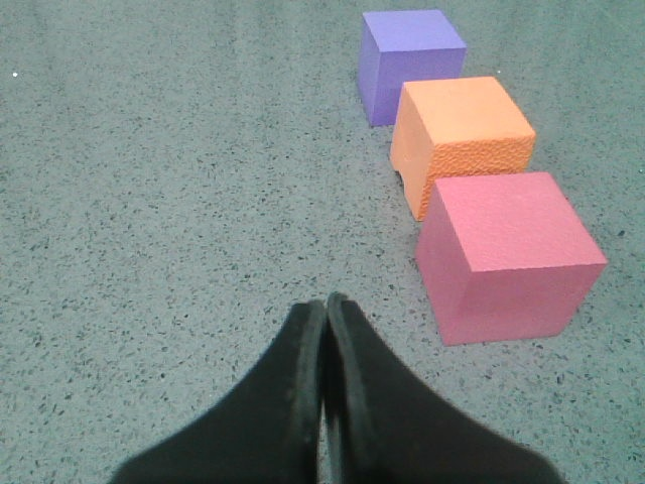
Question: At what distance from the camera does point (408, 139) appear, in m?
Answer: 0.303 meters.

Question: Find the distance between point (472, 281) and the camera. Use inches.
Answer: 8.2 inches.

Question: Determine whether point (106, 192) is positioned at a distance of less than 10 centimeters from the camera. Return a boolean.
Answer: False

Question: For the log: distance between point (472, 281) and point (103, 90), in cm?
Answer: 33.0 centimeters.

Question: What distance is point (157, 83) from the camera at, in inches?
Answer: 16.0 inches.

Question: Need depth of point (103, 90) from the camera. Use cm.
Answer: 39.7 centimeters.

